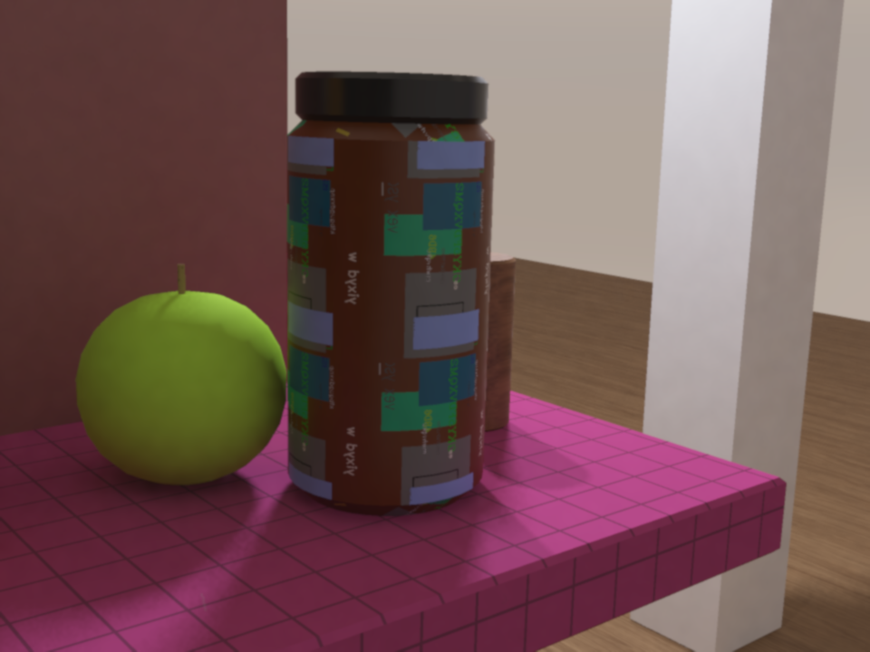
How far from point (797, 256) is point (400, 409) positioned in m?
1.568

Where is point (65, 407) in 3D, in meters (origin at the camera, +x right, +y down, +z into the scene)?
(-0.151, 0.034, 0.430)

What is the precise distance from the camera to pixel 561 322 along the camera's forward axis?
15.501ft

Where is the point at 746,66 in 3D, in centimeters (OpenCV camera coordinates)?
(48.8, -40.7, 164.3)

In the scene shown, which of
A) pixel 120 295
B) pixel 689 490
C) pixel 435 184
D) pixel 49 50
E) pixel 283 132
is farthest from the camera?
pixel 283 132

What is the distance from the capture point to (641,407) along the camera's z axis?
133.41 inches

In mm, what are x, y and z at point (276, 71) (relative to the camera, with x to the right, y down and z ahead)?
(-71, -114, 470)

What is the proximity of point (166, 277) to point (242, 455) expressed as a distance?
127 mm

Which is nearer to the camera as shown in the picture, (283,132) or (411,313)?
(411,313)

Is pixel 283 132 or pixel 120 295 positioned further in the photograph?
pixel 283 132

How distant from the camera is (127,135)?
1.405 ft

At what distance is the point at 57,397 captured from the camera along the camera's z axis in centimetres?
42.7

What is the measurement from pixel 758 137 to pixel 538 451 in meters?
1.358

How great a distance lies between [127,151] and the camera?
0.429 meters

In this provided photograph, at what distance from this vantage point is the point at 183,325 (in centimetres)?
34.1

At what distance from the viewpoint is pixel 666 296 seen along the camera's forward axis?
5.953 ft

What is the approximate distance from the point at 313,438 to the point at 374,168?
9.0cm

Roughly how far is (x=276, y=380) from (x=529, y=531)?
0.325ft

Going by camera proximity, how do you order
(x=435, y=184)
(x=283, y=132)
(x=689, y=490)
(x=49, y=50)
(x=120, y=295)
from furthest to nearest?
1. (x=283, y=132)
2. (x=120, y=295)
3. (x=49, y=50)
4. (x=689, y=490)
5. (x=435, y=184)

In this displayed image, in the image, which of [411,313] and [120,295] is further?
[120,295]

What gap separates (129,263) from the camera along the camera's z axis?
1.437 feet

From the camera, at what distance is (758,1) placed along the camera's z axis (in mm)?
1613

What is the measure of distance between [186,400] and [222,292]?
14.3cm
